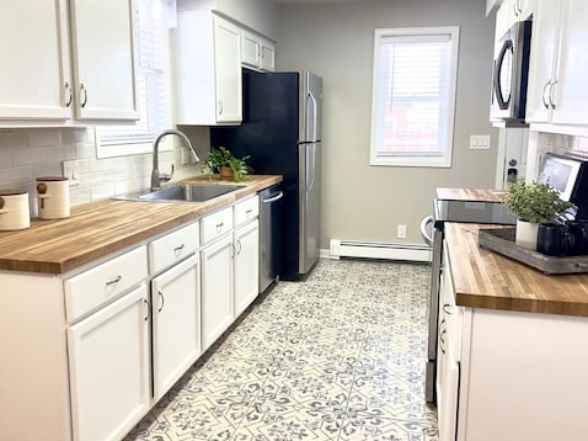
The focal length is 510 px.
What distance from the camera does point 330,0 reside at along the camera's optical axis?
178 inches

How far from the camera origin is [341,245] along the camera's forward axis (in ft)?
16.1

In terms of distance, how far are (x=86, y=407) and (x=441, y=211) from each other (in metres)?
1.77

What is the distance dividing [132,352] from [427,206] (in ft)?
11.0

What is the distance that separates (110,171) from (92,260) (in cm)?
117

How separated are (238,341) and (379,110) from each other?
8.59ft

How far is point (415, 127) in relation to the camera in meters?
4.67

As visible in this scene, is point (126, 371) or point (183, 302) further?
point (183, 302)

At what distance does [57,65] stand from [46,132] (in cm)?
47

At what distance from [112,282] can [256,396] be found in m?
1.01

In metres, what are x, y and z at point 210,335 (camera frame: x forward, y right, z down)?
(2.83, -0.46, 0.63)

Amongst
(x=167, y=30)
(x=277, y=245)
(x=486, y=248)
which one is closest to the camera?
(x=486, y=248)

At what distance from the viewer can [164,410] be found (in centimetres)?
238

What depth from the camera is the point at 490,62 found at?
4373mm

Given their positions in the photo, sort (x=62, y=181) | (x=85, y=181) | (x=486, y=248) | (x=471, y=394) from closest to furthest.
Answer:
(x=471, y=394), (x=486, y=248), (x=62, y=181), (x=85, y=181)

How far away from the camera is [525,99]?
2207 millimetres

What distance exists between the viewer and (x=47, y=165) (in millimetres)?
2327

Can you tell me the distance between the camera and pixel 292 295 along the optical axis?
12.9ft

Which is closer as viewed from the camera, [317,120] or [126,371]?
[126,371]

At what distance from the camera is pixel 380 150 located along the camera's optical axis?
15.6 feet

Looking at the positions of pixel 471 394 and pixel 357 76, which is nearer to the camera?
pixel 471 394

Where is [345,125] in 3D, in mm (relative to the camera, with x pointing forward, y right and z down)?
(4779, 480, -898)

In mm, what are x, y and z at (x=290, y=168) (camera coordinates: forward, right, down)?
(4032, -24, -415)
